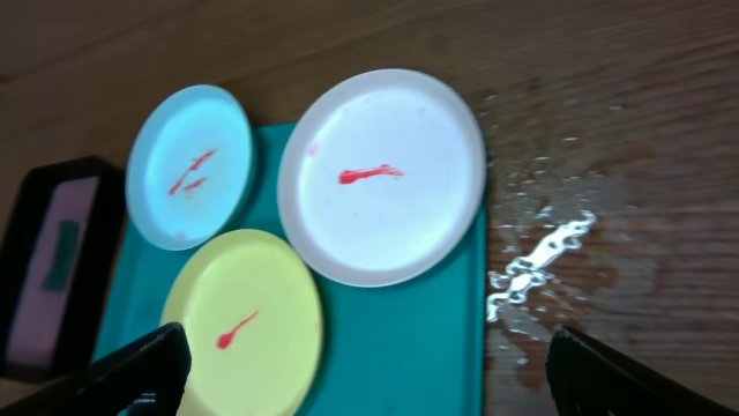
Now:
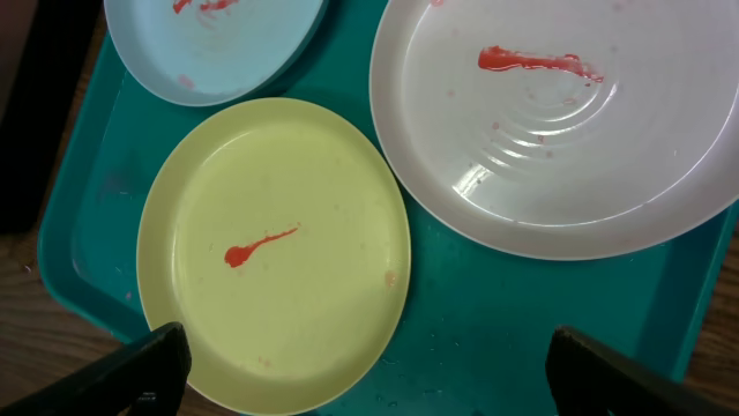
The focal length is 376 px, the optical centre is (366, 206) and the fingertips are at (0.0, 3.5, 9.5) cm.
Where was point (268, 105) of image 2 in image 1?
[229, 237]
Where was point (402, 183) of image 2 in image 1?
[309, 263]
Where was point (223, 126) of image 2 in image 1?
[205, 256]
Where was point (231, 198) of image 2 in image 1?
[216, 302]
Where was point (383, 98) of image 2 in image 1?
[291, 214]
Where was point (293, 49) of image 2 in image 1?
[237, 199]
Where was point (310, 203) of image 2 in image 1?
[263, 292]
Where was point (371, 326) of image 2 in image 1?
[309, 364]
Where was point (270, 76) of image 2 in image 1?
[228, 219]
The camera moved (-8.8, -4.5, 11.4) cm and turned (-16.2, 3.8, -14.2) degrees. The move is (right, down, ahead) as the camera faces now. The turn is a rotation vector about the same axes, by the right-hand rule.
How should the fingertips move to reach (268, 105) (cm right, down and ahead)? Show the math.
Match in image 1: (229, 237)
Lens distortion: small
Without the rotation = (229, 237) rotated by (16.2, -3.8, 14.2) degrees = (205, 90)
Parallax in x = 205 - 268 = -63 px
Pixels from centre = 205 - 366 = -161 px
Depth = (focal length × move right - pixels from centre × move ahead) / parallax = (376 × (-8.8) - (-161) × 11.4) / (-63) = (-3308.8 - (-1835.4)) / (-63) = -1473.4 / (-63) = 23.4 cm
Right of the camera = (x - centre x) × depth / focal length = (268 - 366) × 23.4 / 376 = -6.1 cm
Down from the camera = (y - centre y) × depth / focal length = (105 - 206) × 23.4 / 376 = -6.3 cm
From the fingertips = (right, down, depth) - fingertips = (-6.1, -6.3, 23.4) - (0.0, 3.5, 9.5) = (-6.1, -9.8, 13.9) cm
Is that point where the fingertips would close? no
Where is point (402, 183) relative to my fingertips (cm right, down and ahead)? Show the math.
Match in image 1: (309, 263)
Lens distortion: small
Without the rotation = (309, 263) rotated by (16.2, -3.8, 14.2) degrees = (284, 138)
Parallax in x = 284 - 402 = -118 px
Pixels from centre = 284 - 366 = -82 px
Depth = (focal length × move right - pixels from centre × move ahead) / parallax = (376 × (-8.8) - (-82) × 11.4) / (-118) = (-3308.8 - (-934.8)) / (-118) = -2374 / (-118) = 20.1 cm
Right of the camera = (x - centre x) × depth / focal length = (402 - 366) × 20.1 / 376 = 1.9 cm
Down from the camera = (y - centre y) × depth / focal length = (183 - 206) × 20.1 / 376 = -1.2 cm
From the fingertips = (right, down, depth) - fingertips = (1.9, -1.2, 20.1) - (0.0, 3.5, 9.5) = (1.9, -4.7, 10.6) cm
Is that point where the fingertips would close? no
